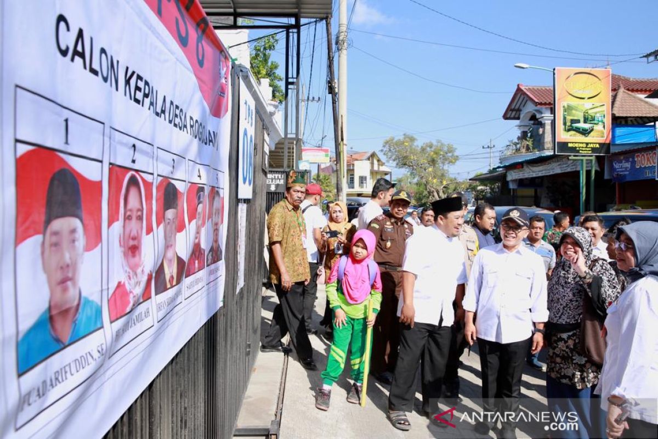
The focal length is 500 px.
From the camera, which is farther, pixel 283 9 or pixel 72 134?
pixel 283 9

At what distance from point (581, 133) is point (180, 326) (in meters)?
18.1

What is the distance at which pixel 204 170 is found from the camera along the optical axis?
2697 mm

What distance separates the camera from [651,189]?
17.6 m

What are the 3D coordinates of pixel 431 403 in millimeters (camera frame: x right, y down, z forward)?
(949, 1692, 4609)

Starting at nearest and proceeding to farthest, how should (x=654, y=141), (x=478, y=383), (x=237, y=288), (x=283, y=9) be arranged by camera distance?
1. (x=237, y=288)
2. (x=478, y=383)
3. (x=283, y=9)
4. (x=654, y=141)

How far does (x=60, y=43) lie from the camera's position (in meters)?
1.15

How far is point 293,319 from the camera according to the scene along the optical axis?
5.49 m

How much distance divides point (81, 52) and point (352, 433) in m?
3.80

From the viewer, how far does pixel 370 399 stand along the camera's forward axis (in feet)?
16.4

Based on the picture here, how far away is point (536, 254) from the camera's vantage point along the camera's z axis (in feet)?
13.7

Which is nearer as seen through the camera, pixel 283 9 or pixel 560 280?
pixel 560 280

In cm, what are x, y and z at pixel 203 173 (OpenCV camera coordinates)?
(-67, -24, 267)

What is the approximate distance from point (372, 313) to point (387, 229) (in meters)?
1.12

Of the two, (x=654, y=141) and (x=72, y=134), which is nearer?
(x=72, y=134)

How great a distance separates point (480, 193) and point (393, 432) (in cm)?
3503

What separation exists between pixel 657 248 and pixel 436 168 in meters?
44.0

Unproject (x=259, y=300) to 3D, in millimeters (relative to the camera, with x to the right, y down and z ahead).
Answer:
(-805, 945, 5797)

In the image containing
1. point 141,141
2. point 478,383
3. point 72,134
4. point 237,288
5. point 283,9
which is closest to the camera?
point 72,134

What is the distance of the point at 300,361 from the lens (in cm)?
576

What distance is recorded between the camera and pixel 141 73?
170 centimetres

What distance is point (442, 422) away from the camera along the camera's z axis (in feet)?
14.8

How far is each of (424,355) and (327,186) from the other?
42232mm
